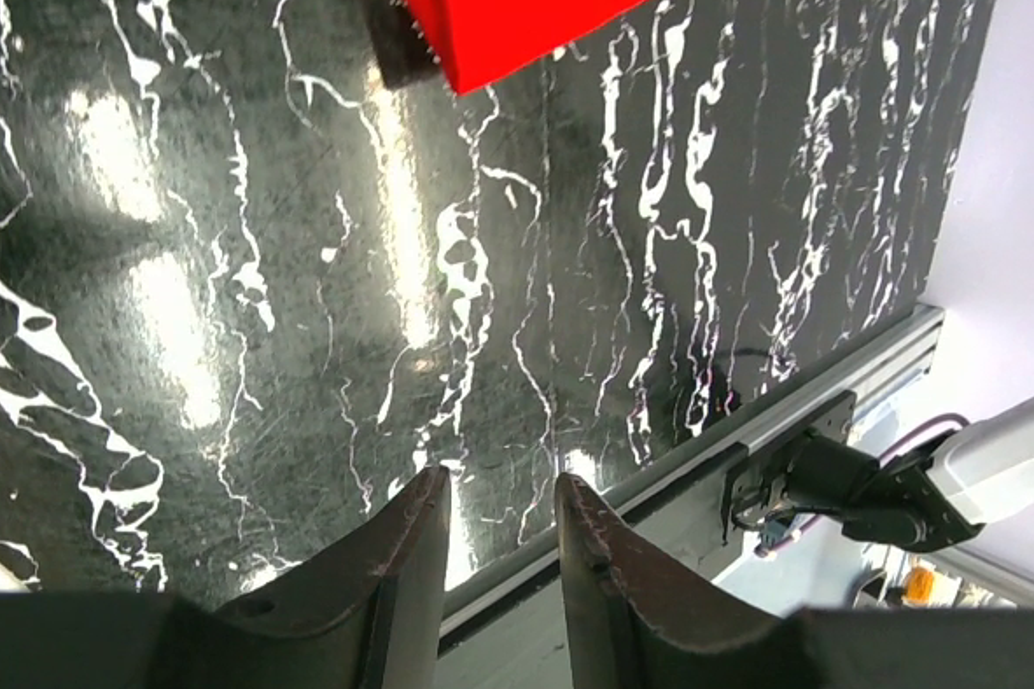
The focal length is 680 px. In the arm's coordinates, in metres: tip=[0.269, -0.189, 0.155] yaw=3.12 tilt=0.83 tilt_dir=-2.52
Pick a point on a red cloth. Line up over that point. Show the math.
Red cloth: pixel (487, 21)
Where the gripper would land: (247, 326)
Error right in the image ≈ 0.084 m
Error up in the image ≈ 0.103 m
Image right, in the arm's axes = (cos(yaw), sin(yaw)) = (cos(3.12), sin(3.12)) = (-1.000, 0.022)
Image up, in the arm's axes = (-sin(yaw), cos(yaw)) = (-0.022, -1.000)
Move = error right × image right + error up × image up = 0.084 × (-1.000, 0.022) + 0.103 × (-0.022, -1.000) = (-0.086, -0.101) m
New position = tip + move = (0.269, -0.189) + (-0.086, -0.101) = (0.183, -0.290) m
Length of the move = √((-0.086)² + (-0.101)²) = 0.133 m
Lined up before moving (within 0.02 m)? 0.133 ≥ 0.02, so no
